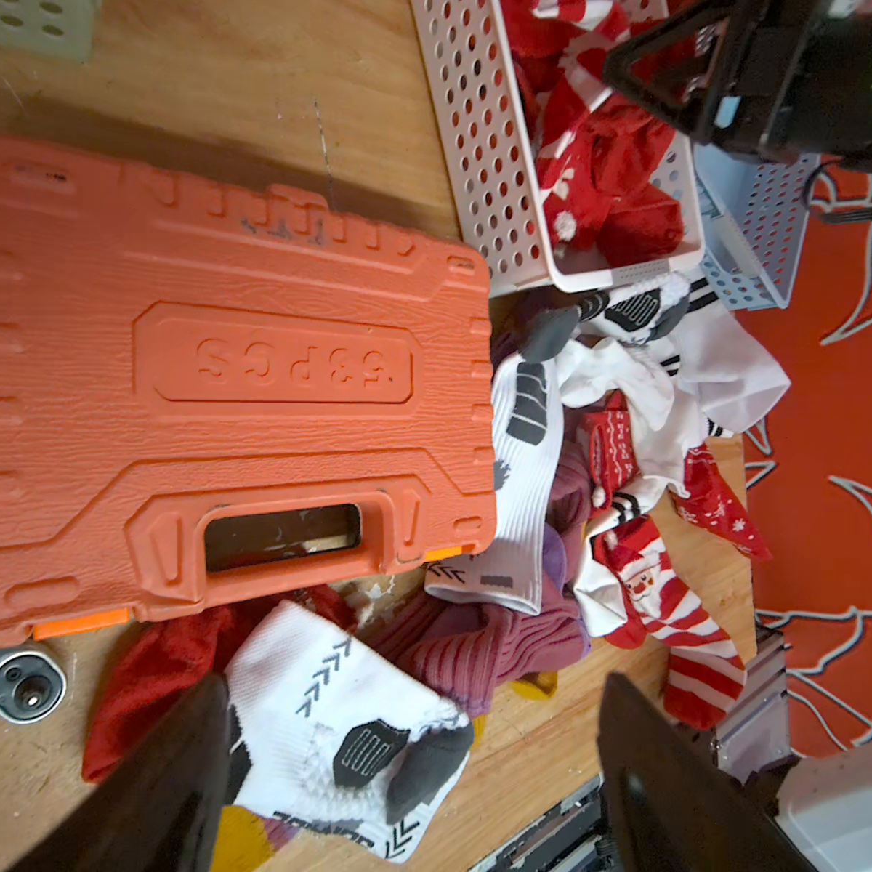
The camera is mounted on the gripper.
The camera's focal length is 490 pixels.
1. From the wrist camera's point of view, how high or low is the orange case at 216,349 relative to the gripper's aim?
Roughly 1.4 cm up.
2. From the TCP, which is closer: the striped Santa sock at 666,610 or the white fabric at 312,685?
Should be the white fabric.
